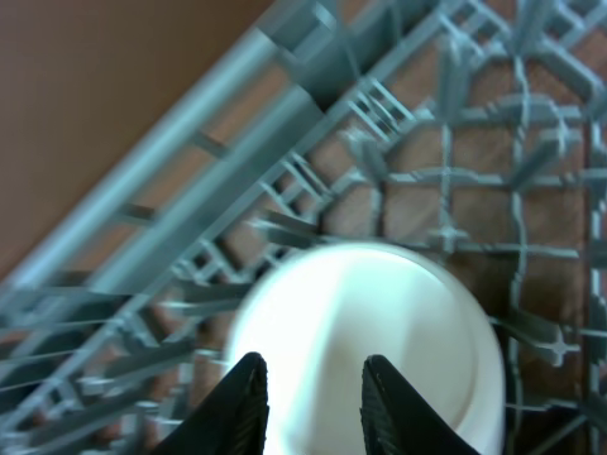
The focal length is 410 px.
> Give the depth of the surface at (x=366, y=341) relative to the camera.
The surface at (x=366, y=341) sits about 6.0 inches away.
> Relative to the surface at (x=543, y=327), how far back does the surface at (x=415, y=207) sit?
3.2 inches, approximately.
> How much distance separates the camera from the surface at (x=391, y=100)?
9.3 inches.
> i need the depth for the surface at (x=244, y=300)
Looks like 9.3 inches.
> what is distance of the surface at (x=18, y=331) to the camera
8.6 inches or so.
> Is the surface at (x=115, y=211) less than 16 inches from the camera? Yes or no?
Yes
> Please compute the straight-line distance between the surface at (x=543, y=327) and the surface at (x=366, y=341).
Best guess: 2.6 inches.
